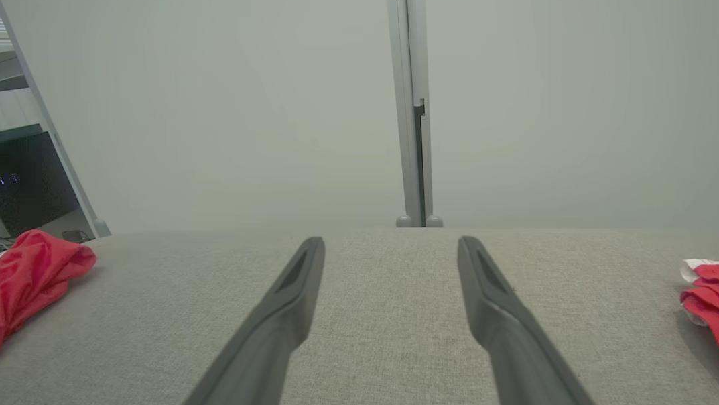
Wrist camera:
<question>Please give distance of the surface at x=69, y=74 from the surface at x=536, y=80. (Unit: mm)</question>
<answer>About 1095 mm</answer>
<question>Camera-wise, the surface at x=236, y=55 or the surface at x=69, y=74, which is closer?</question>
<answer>The surface at x=236, y=55</answer>
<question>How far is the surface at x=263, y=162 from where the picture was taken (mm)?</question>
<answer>About 822 mm</answer>
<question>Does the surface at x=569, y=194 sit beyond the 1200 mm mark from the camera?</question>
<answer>No</answer>
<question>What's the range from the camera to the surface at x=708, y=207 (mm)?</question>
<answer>About 574 mm</answer>
